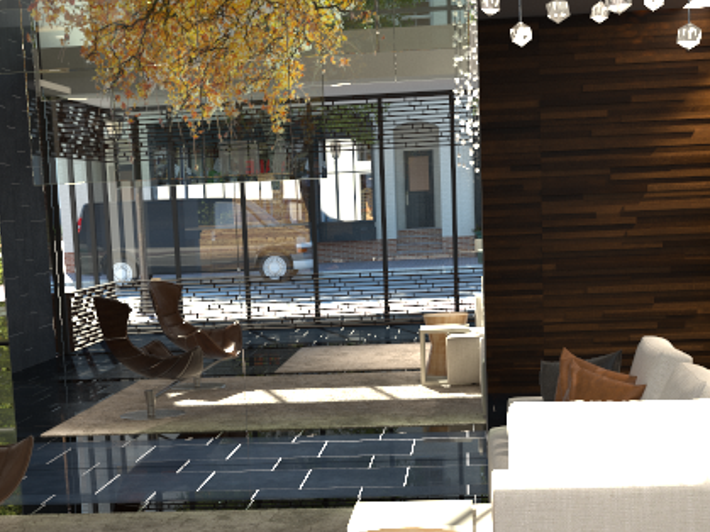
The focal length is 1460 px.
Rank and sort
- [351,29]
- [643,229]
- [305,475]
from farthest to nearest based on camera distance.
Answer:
[643,229] > [305,475] > [351,29]

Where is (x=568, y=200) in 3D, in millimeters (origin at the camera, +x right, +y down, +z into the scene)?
(1609, -468, 11290)

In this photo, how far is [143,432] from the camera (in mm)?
8618

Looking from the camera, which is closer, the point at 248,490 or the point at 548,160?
the point at 248,490

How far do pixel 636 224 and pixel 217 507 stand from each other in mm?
5059

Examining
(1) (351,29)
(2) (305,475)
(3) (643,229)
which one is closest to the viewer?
(1) (351,29)

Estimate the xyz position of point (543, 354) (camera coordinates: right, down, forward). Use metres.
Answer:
(1.45, 0.70, 11.34)

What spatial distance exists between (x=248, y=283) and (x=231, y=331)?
0.29 metres

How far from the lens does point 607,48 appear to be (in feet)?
36.7

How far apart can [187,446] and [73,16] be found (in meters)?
2.55

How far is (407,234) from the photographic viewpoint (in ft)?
27.7

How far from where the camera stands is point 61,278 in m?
8.62

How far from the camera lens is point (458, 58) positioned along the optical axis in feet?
27.6

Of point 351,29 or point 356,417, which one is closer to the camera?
point 351,29

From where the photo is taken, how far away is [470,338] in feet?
27.7

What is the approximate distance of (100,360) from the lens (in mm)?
8618

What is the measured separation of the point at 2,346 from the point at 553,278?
8.58 meters

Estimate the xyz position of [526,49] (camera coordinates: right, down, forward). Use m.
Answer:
(1.26, -1.57, 11.24)

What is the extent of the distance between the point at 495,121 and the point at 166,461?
13.5 feet

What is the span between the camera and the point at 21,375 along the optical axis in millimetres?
8664

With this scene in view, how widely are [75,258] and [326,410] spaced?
1717 millimetres

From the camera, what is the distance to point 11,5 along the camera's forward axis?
7.64 m

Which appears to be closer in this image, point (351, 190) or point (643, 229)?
point (351, 190)
